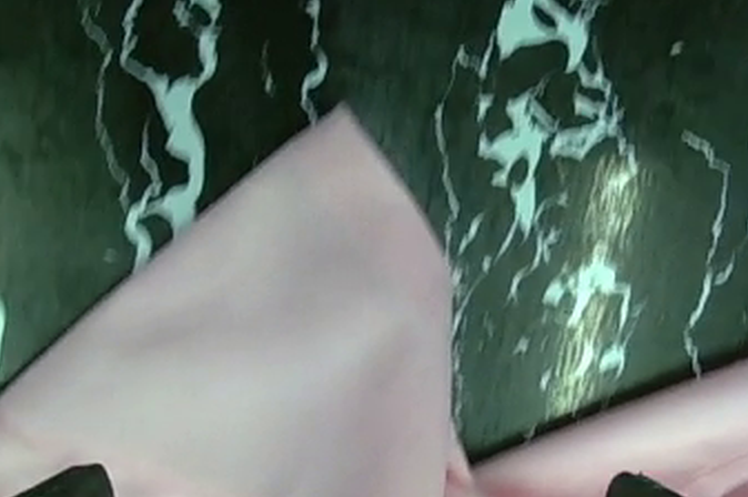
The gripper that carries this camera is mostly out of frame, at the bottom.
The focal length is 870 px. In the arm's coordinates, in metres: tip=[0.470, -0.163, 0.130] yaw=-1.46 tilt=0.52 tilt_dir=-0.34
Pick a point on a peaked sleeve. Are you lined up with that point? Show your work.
Peaked sleeve: at (300, 342)
Going straight down, the gripper lands at: (272, 291)
Error right in the image ≈ 0.007 m
Error up in the image ≈ -0.015 m
Image right, in the arm's axes = (cos(yaw), sin(yaw)) = (cos(-1.46), sin(-1.46)) = (0.111, -0.994)
Image up, in the arm's axes = (-sin(yaw), cos(yaw)) = (0.994, 0.111)
Move = error right * image right + error up * image up = 0.007 * (0.111, -0.994) + (-0.015) * (0.994, 0.111) = (-0.014, -0.009) m
Goal = tip + move = (0.470, -0.163) + (-0.014, -0.009) = (0.456, -0.172) m
Length of the move = sqrt((-0.014)^2 + (-0.009)^2) = 0.017 m
Lined up (within 0.02 m)? 0.017 < 0.02, so yes
